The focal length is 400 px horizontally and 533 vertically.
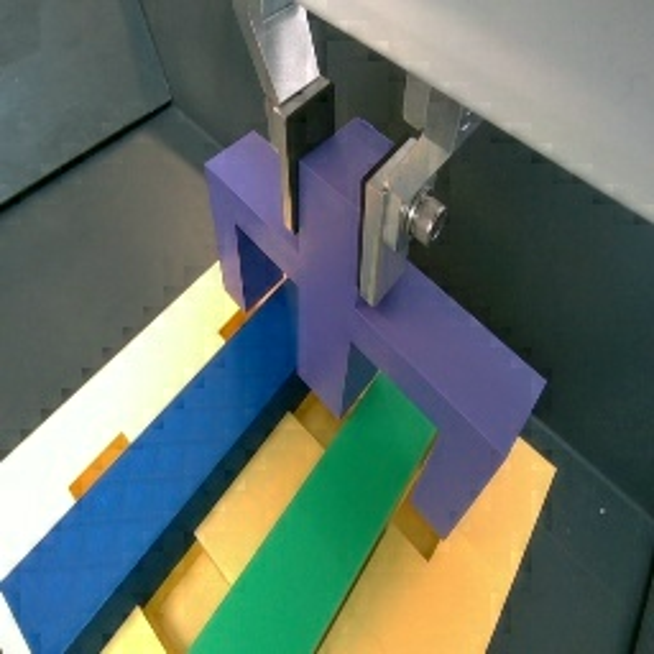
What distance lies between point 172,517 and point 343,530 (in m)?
0.076

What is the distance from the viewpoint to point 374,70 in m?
0.282

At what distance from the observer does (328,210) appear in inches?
5.44

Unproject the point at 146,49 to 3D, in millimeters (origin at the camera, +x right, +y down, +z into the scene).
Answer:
(-191, -229, 436)

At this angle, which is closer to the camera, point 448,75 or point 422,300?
point 448,75

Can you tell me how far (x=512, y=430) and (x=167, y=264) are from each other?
30.3 centimetres

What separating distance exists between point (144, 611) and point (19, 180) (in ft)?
1.130

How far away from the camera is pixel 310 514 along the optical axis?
17.9 centimetres

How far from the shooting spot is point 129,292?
33.4cm

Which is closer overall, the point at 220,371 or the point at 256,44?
the point at 256,44

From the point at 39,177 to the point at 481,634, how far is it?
1.497 feet

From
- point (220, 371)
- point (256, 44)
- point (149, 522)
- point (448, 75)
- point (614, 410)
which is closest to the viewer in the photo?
point (448, 75)

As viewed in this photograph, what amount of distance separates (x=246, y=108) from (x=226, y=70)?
33 mm

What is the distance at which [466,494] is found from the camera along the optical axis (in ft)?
0.489

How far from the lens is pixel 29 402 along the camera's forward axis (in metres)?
0.285

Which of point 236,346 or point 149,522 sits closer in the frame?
point 149,522

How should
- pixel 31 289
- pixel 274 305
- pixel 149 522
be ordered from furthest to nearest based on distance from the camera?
pixel 31 289 → pixel 274 305 → pixel 149 522

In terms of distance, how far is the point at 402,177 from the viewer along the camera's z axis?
0.365 ft

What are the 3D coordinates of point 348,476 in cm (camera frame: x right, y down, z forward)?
(1.4, 5.3, 18.8)

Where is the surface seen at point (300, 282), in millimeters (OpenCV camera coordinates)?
(-8, -14, 173)

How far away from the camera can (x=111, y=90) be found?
0.418 m

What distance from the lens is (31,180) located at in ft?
1.247

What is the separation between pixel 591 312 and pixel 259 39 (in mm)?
239
